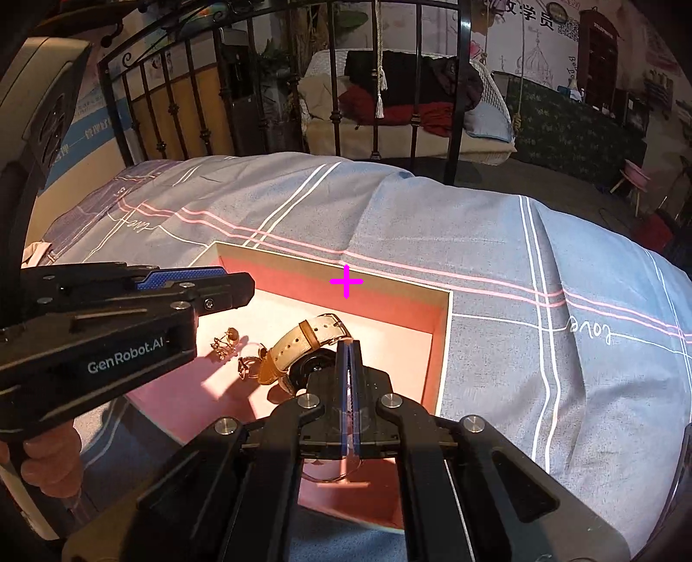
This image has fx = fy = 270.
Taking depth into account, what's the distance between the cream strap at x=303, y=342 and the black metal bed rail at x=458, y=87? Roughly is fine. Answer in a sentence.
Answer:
Measured point to point, the cream strap at x=303, y=342 and the black metal bed rail at x=458, y=87 are 75 centimetres apart.
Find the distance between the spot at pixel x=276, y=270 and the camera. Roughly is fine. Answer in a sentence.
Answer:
In camera coordinates, the spot at pixel x=276, y=270 has a depth of 21 centimetres.
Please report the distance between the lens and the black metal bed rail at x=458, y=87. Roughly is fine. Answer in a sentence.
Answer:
Looking through the camera, the black metal bed rail at x=458, y=87 is about 53 centimetres away.
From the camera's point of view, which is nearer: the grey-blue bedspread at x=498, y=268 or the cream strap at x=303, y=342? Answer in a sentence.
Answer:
From the camera's viewpoint, the closer of the grey-blue bedspread at x=498, y=268 and the cream strap at x=303, y=342 is the cream strap.
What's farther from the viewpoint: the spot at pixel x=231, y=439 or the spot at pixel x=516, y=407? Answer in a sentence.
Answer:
Between the spot at pixel x=231, y=439 and the spot at pixel x=516, y=407, the more distant from the lens is the spot at pixel x=516, y=407.
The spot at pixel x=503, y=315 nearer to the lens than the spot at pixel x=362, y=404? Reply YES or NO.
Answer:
NO
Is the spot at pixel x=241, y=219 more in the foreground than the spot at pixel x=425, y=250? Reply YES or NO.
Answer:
NO
